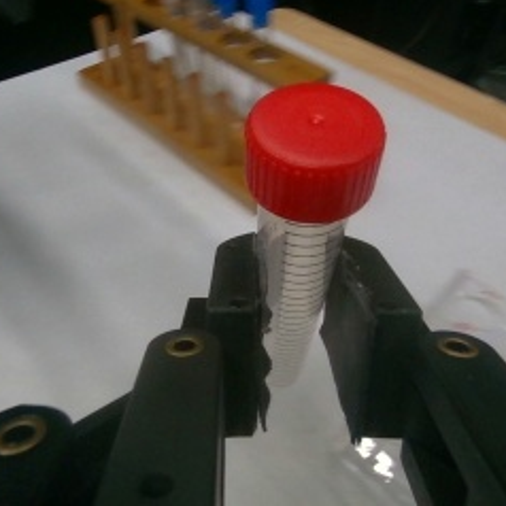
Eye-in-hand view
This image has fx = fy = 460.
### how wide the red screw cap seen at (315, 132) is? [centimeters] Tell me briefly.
The red screw cap seen at (315, 132) is roughly 1.6cm across.

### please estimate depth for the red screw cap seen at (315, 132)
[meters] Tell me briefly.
The red screw cap seen at (315, 132) is at a depth of 0.055m.

